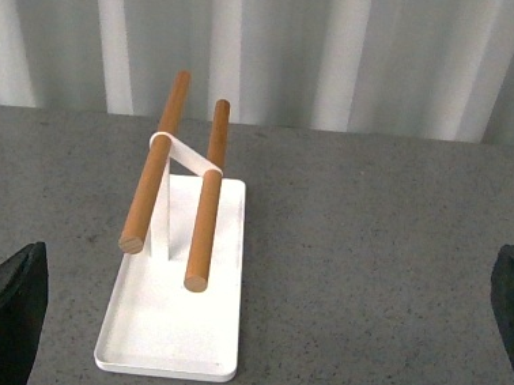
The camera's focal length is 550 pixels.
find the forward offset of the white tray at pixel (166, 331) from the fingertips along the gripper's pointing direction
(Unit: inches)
8.7

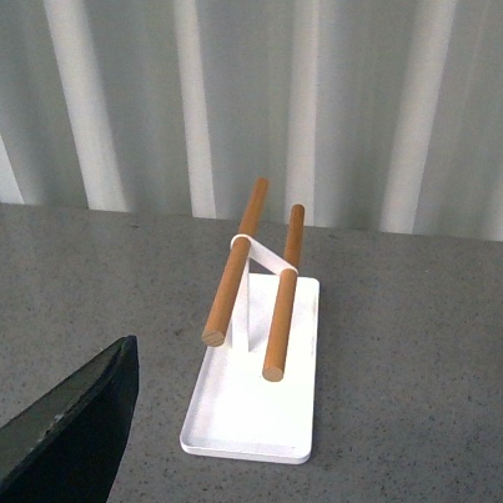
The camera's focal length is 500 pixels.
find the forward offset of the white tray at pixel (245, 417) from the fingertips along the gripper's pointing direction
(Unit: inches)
8.6

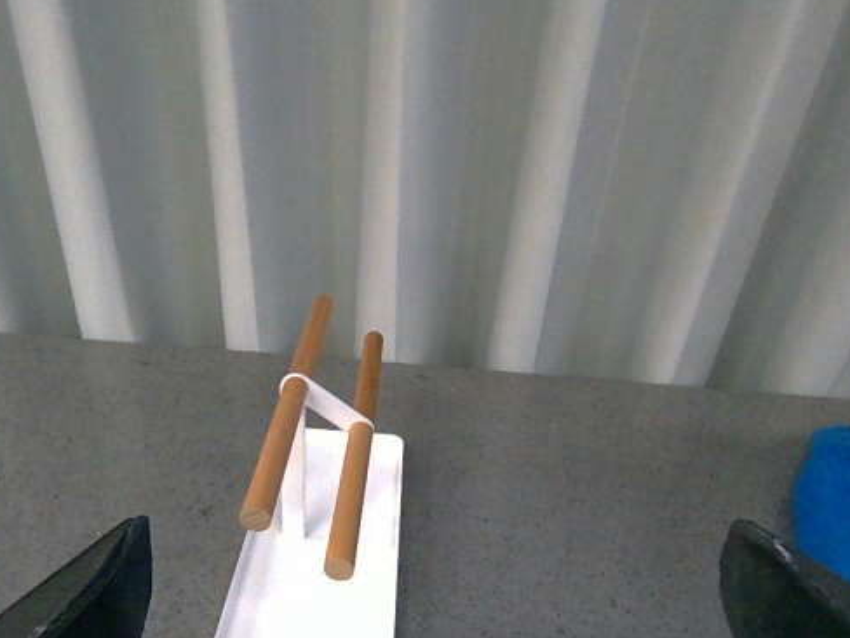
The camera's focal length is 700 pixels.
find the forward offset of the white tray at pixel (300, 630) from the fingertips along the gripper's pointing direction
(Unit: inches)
8.6

